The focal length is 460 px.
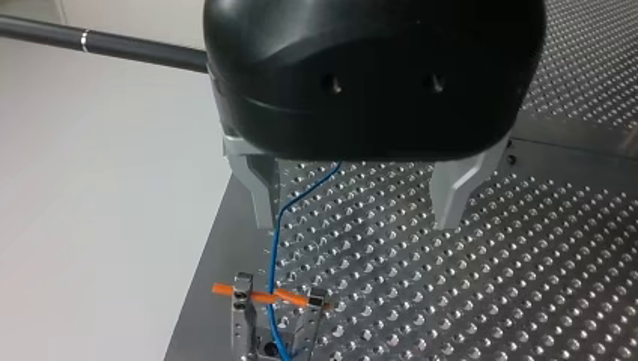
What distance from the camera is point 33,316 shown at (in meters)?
0.318

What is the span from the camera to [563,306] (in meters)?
0.372

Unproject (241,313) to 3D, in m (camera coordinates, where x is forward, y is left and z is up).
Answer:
(0.162, 0.029, -0.042)

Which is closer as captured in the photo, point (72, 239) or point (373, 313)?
point (373, 313)

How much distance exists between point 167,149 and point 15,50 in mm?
272

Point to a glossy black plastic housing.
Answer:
(376, 74)

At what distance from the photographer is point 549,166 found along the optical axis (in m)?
0.503

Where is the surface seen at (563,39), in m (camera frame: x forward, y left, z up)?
(0.746, -0.389, 0.252)

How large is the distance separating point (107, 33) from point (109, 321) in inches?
17.70

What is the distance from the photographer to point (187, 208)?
1.355 ft

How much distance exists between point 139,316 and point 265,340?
177 mm

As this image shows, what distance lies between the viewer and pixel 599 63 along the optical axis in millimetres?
704

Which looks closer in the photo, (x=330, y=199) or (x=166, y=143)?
(x=330, y=199)

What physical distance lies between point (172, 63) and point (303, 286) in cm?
41.0

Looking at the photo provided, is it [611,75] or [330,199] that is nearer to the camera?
[330,199]

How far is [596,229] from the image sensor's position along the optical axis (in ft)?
1.452

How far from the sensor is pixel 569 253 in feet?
1.361

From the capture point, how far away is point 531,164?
19.68 inches
